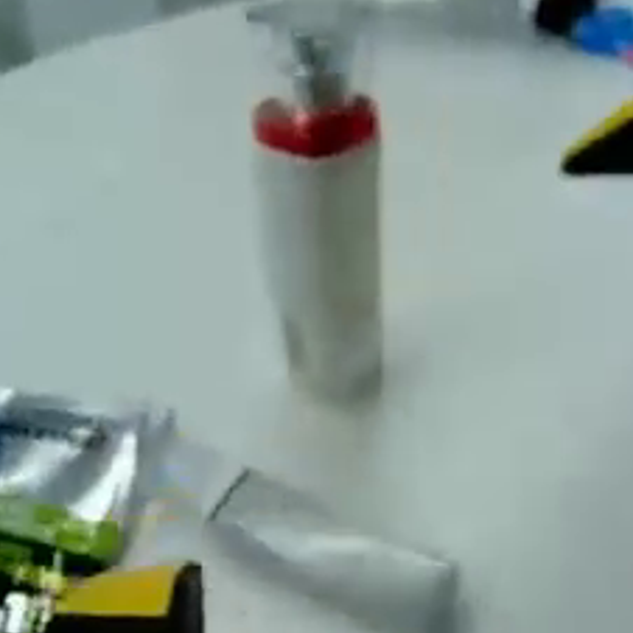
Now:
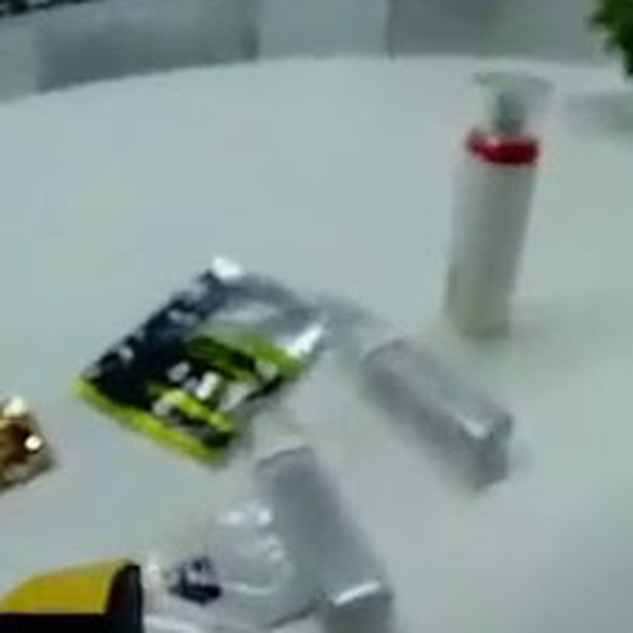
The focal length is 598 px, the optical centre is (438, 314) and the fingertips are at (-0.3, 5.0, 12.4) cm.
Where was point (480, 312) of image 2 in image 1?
[339, 364]
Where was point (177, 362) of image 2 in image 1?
out of view
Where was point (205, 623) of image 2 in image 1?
out of view
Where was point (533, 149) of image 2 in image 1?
[365, 119]
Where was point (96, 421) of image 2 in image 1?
out of view
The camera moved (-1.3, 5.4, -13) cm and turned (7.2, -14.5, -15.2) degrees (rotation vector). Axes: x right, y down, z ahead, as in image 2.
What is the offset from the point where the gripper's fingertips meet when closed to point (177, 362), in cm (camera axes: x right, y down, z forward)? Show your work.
Same point in image 1: out of view, so can't triangulate
Depth by eye ≈ 32.8 cm
Right of the camera ≈ -15.4 cm
Down from the camera ≈ 2.8 cm
From the fingertips = (right, down, depth) - fingertips = (-15.4, 2.8, 32.8) - (-0.3, 5.0, 12.4) = (-15.1, -2.2, 20.4) cm
Between the fingers? no
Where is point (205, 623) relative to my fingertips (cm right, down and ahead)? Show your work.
Same point in image 1: out of view, so can't triangulate
Depth by eye ≈ 18.5 cm
Right of the camera ≈ -8.5 cm
Down from the camera ≈ 11.3 cm
From the fingertips = (right, down, depth) - fingertips = (-8.5, 11.3, 18.5) - (-0.3, 5.0, 12.4) = (-8.2, 6.3, 6.1) cm
Between the fingers? no
